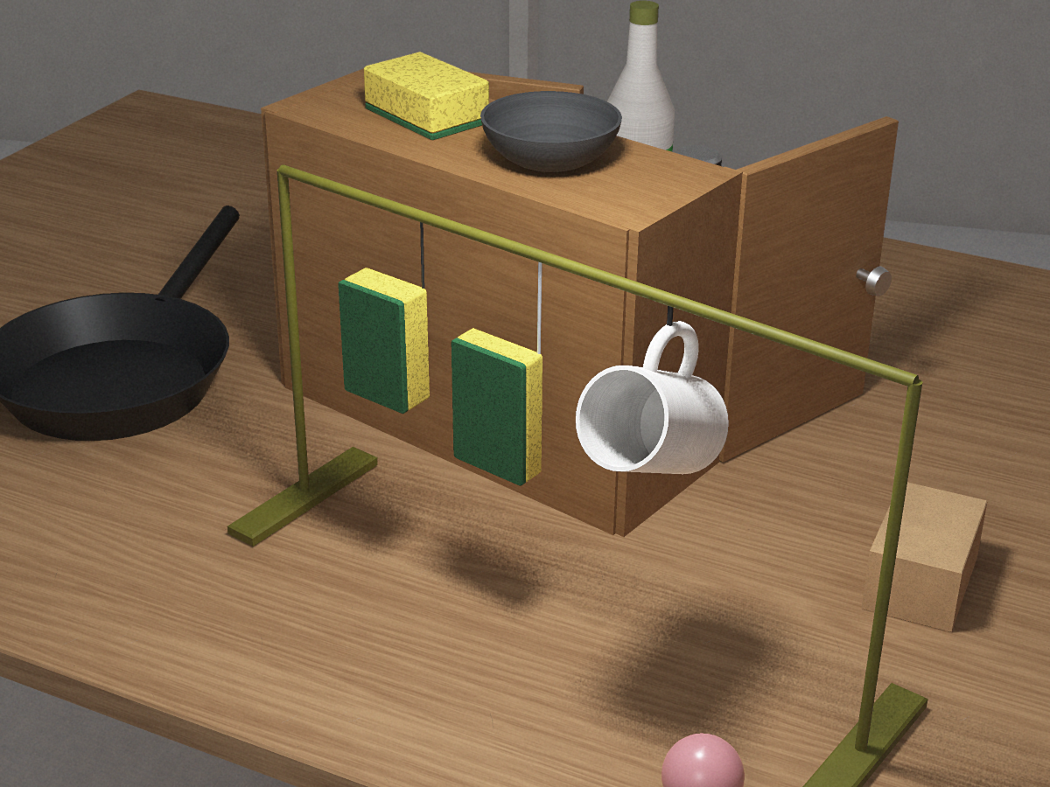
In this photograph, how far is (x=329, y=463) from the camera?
4.937ft

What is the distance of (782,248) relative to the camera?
1.457 meters

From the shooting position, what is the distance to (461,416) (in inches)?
50.00

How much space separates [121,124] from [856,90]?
192.1cm

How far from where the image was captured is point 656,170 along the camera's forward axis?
4.554 ft

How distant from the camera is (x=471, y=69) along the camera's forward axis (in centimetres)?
380.6

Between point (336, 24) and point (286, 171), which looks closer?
point (286, 171)

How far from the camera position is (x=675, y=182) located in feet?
4.488

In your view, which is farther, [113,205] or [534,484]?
[113,205]

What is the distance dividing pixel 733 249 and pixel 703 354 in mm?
94

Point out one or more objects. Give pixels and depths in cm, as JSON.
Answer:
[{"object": "pan", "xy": [115, 356], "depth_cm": 168.6}]

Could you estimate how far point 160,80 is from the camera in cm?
397.9

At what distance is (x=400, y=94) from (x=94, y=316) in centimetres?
45.8

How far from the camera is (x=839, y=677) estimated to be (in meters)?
1.275

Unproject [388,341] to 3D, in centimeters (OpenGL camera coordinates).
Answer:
(-10.4, 4.0, -127.3)

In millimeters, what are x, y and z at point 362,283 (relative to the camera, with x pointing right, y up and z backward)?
(-125, 84, -1277)

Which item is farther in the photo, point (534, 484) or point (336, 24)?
point (336, 24)

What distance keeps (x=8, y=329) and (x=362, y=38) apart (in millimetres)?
2298
